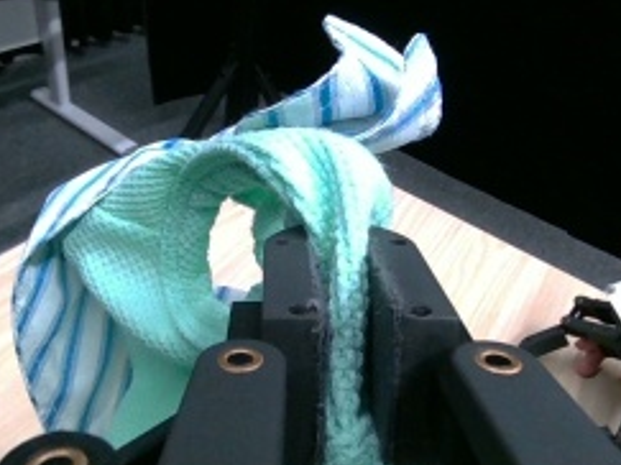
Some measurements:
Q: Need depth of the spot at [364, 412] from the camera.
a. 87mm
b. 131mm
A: a
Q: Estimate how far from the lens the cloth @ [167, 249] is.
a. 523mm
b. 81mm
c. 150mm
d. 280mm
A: c
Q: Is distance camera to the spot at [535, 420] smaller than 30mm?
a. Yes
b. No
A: b
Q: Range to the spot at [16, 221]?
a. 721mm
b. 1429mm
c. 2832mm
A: b
